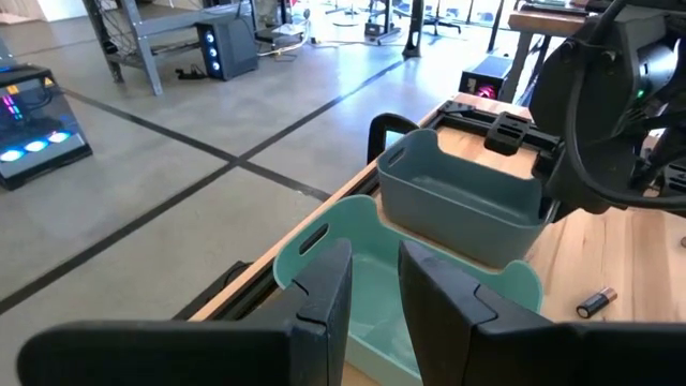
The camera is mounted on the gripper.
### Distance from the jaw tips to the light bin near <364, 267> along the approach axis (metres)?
0.247 meters

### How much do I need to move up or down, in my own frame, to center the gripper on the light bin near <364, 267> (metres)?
down: 0.155 meters

